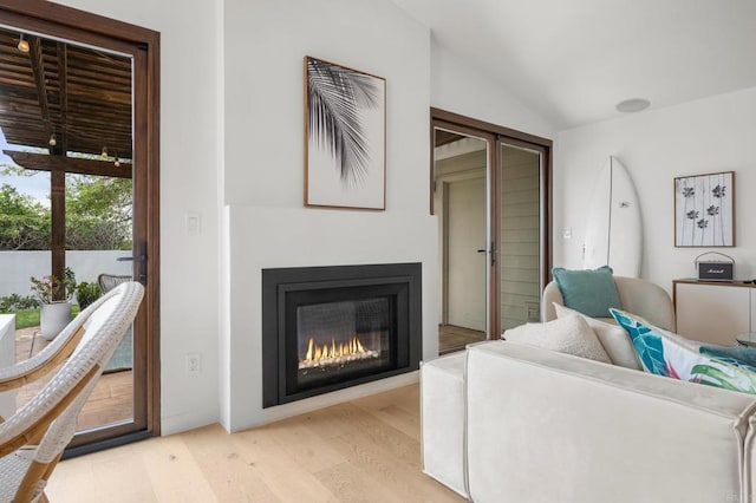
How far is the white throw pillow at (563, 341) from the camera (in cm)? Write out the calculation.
Edge pixels: (502, 335), (610, 358)
Real size ≈ 37.9 cm
Size in pixels = sqrt((610 - 502)^2 + (358 - 335)^2) = 110 px
Focal length ≈ 430 px
Depth = focal length * real size / size in pixels = 430 * 37.9 / 110 = 148.2 cm
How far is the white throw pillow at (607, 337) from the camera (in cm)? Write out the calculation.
Edge pixels: (555, 302), (637, 369)
Real size ≈ 35.0 cm
Size in pixels = sqrt((637 - 555)^2 + (369 - 302)^2) = 106 px
Depth = focal length * real size / size in pixels = 430 * 35.0 / 106 = 142.0 cm
